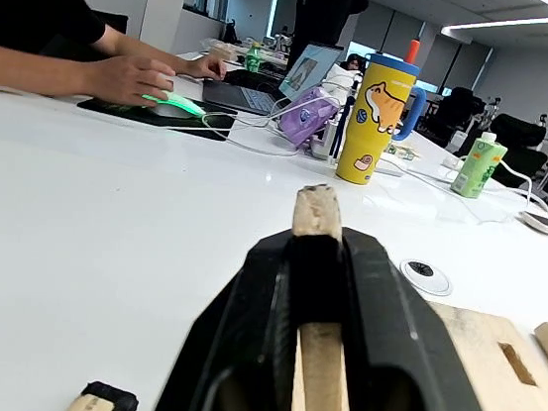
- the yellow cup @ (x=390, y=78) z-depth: 46.7 centimetres
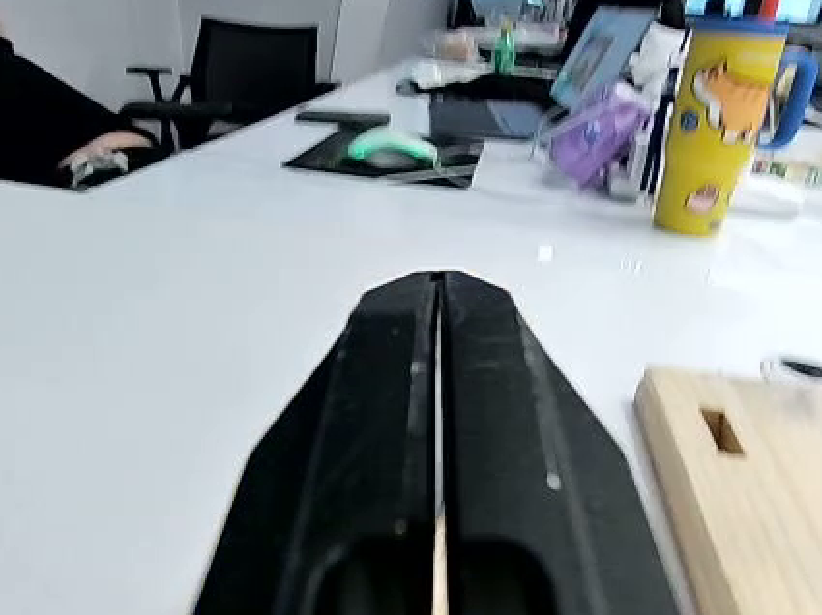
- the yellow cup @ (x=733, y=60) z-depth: 53.9 centimetres
